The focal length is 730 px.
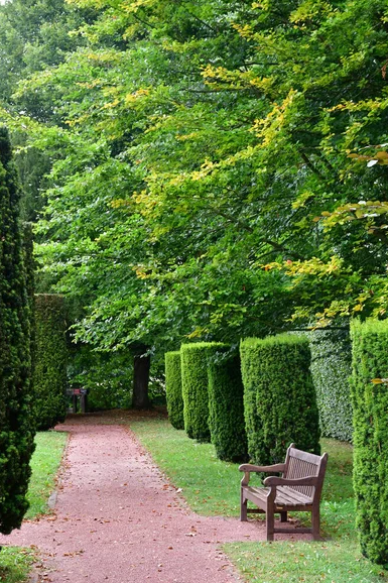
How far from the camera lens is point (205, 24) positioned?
10.4 meters

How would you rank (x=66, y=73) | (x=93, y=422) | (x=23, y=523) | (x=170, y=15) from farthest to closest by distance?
(x=93, y=422) > (x=66, y=73) > (x=170, y=15) > (x=23, y=523)

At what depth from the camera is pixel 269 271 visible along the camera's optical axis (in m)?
11.2

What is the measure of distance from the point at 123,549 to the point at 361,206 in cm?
527

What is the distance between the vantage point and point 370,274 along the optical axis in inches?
400

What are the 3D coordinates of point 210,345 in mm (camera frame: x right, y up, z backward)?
(353, -1180, -15924)

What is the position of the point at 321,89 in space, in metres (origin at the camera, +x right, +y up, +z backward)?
(1.64, 2.59, -9.32)

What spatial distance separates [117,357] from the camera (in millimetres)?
29326

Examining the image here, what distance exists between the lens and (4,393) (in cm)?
635

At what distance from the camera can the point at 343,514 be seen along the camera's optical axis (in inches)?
364

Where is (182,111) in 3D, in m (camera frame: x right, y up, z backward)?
(-0.15, 2.44, -9.88)

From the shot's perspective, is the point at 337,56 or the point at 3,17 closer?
the point at 337,56

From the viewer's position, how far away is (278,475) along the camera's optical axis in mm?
11468

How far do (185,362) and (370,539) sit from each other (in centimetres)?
1295

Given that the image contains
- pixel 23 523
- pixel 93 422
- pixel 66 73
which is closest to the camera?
pixel 23 523

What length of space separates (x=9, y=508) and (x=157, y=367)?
24647 millimetres

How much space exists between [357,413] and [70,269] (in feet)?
30.9

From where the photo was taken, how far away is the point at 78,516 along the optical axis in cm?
924

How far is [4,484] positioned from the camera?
6.40m

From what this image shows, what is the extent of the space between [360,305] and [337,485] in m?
4.98

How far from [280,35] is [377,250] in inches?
128

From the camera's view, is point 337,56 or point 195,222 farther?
point 195,222

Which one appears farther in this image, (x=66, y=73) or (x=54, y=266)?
(x=54, y=266)
